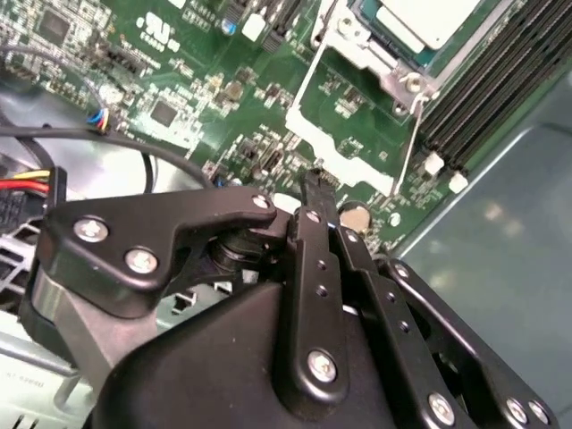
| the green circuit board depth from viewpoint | 17.9 centimetres |
